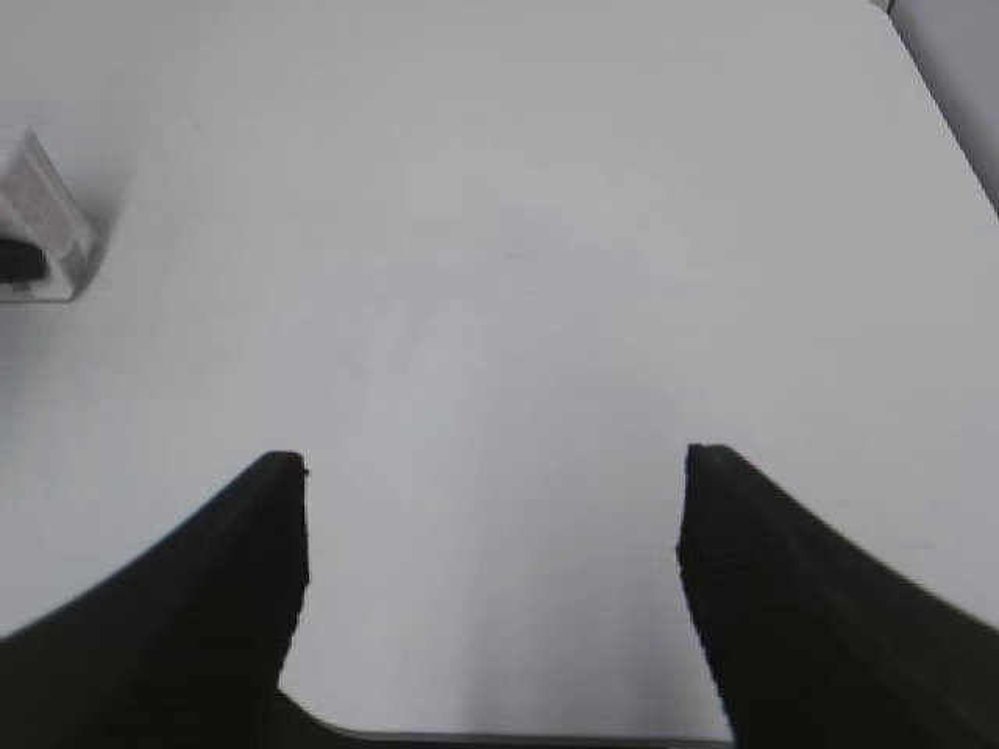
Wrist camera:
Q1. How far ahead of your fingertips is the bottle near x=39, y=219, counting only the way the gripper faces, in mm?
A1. 324

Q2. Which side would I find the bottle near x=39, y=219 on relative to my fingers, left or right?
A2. left

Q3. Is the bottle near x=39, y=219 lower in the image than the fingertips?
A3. no

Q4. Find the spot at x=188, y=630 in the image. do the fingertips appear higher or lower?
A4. higher

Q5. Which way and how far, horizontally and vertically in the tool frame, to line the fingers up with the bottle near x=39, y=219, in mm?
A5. left by 245 / down by 39

